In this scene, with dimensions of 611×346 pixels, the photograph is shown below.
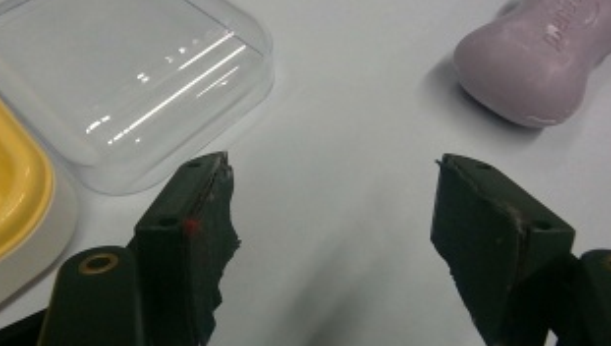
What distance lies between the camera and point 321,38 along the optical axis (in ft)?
0.67

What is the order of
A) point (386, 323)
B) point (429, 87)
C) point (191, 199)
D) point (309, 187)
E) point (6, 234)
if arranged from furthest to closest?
point (429, 87)
point (309, 187)
point (386, 323)
point (6, 234)
point (191, 199)

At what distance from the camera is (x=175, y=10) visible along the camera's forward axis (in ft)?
0.69

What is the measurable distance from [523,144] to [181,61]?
151mm

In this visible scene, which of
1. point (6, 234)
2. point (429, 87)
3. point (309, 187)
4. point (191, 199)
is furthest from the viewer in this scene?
point (429, 87)

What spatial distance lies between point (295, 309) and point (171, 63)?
0.12 metres

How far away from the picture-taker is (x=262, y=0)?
216 millimetres

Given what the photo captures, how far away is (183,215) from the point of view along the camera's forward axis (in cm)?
7.4

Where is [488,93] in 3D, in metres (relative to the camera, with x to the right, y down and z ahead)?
(0.071, -0.031, 0.167)

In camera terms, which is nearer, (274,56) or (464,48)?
(464,48)

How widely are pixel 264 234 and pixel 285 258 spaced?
0.01 m

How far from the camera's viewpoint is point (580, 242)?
0.508 ft

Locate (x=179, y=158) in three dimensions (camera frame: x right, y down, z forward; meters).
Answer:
(-0.050, -0.006, 0.167)

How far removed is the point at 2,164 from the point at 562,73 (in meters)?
0.19

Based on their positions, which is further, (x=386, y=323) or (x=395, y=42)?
(x=395, y=42)

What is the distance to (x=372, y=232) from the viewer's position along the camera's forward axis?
15.4 cm

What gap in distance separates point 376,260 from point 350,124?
59 mm

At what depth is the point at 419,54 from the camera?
20.0cm

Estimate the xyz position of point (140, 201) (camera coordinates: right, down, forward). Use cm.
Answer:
(-6.2, 1.1, 15.8)

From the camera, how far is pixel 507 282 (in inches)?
2.91

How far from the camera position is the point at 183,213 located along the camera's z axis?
75 millimetres

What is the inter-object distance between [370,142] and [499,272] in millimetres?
102

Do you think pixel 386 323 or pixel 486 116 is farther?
pixel 486 116
